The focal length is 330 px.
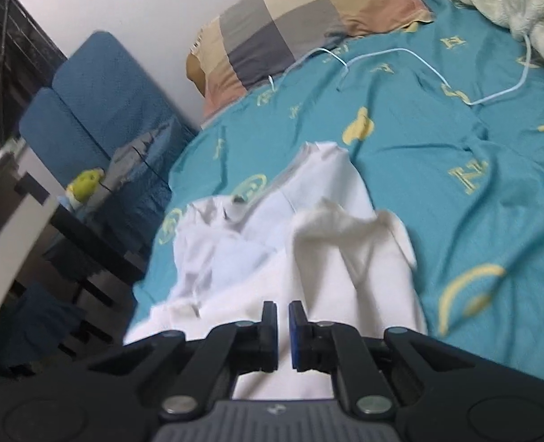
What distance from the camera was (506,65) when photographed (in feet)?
1.225

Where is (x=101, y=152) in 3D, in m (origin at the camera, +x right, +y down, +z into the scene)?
(-0.753, -0.306, 1.315)

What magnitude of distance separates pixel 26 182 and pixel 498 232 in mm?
951

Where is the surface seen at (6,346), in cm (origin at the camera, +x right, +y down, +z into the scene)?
(-91.4, 42.3, 80.6)

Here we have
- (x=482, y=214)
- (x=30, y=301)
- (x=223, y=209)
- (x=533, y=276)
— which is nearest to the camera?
(x=533, y=276)

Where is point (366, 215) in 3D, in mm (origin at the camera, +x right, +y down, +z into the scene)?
(95, -5, 325)

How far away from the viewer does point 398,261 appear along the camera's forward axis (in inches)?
9.73

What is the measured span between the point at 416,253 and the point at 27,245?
2.638 ft

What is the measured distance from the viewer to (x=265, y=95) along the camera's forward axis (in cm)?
79.5

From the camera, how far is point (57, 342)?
101.1cm

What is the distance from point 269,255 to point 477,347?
0.625 feet

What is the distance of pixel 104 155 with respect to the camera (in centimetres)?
132.4

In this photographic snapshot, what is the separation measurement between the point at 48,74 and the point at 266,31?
3.756 feet

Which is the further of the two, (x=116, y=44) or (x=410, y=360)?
(x=116, y=44)

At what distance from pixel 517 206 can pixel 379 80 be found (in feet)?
1.274

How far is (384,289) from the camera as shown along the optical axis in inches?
9.31

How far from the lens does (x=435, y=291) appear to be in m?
0.227

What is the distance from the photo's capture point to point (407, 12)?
675mm

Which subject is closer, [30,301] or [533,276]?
[533,276]

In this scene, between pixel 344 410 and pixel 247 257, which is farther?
pixel 247 257

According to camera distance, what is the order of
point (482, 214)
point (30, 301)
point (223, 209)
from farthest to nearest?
point (30, 301), point (223, 209), point (482, 214)

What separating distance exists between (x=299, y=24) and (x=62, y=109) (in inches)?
41.43

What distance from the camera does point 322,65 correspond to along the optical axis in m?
0.703
